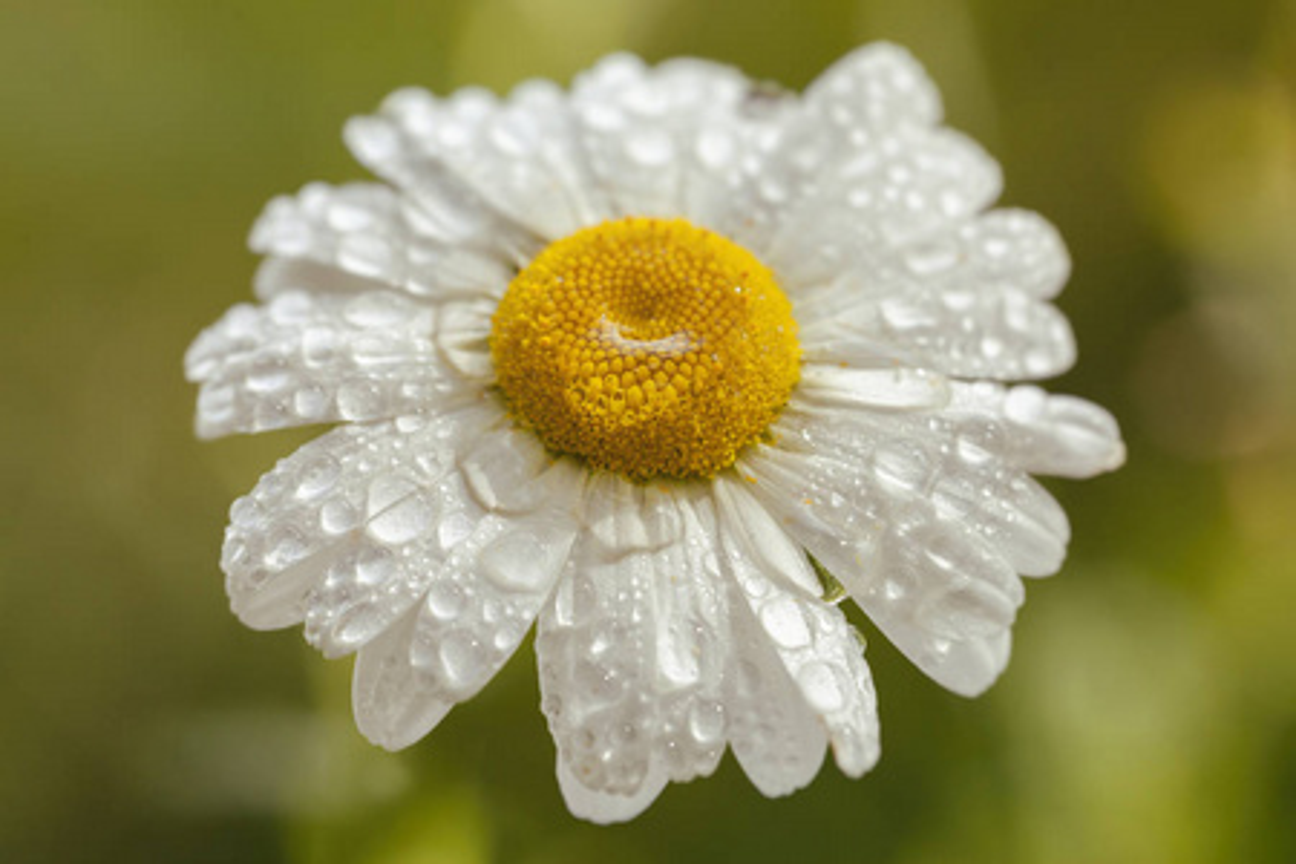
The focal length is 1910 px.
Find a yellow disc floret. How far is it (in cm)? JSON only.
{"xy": [646, 347], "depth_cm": 9.2}
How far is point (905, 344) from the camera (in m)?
0.097
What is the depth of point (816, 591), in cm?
8.8
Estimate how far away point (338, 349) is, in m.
0.094
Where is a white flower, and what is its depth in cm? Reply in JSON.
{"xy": [655, 410], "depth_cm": 9.0}
